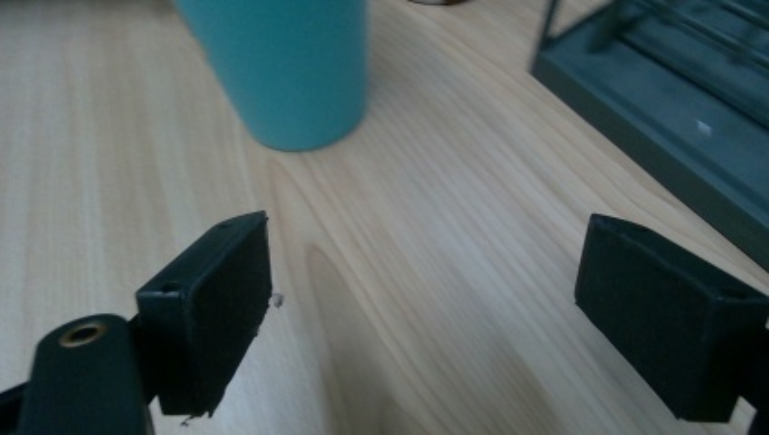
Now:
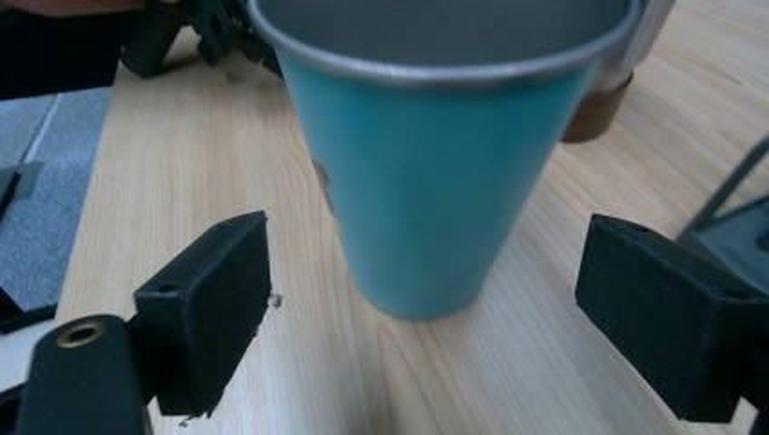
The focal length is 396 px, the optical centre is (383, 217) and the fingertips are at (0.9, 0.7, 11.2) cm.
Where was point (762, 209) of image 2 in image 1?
[593, 23]
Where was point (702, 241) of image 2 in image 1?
[549, 59]
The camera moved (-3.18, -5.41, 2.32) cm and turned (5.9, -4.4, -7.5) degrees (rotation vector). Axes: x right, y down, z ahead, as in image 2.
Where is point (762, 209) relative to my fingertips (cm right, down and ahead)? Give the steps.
Same point in image 1: (593, 23)
Lens distortion: small
Corrected for the turn = (593, 23) rotated by (-5.9, 4.4, 7.5) degrees = (645, 94)
Shift in x = 645 − 762 = -117 px
Pixels from centre = 645 − 383 = 262 px
Depth = (focal length × move right − pixels from centre × move ahead) / shift = (396 × (-3.18) − 262 × 2.32) / (-117) = (-1259.28 − 607.84) / (-117) = -1867.12 / (-117) = 16.0 cm
Right of the camera ≈ 15.5 cm
Down from the camera ≈ -0.3 cm
Offset = (right, down, depth) − fingertips = (15.5, -0.3, 16.0) − (0.9, 0.7, 11.2) = (14.6, -1.0, 4.8) cm
Between the fingers? no
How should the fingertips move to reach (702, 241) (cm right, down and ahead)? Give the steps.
Same point in image 1: (549, 59)
Lens distortion: small
Corrected for the turn = (549, 59) rotated by (-5.9, 4.4, 7.5) degrees = (597, 124)
Shift in y = 124 − 241 = -117 px
Pixels from centre = 124 − 217 = -93 px
Depth = (focal length × move down − pixels from centre × move ahead) / shift = (396 × (-5.41) − (-93) × 2.32) / (-117) = (-2142.36 − (-215.76)) / (-117) = -1926.6 / (-117) = 16.5 cm
Right of the camera ≈ 13.5 cm
Down from the camera ≈ 1.0 cm
Offset = (right, down, depth) − fingertips = (13.5, 1.0, 16.5) − (0.9, 0.7, 11.2) = (12.6, 0.3, 5.3) cm
Between the fingers? no
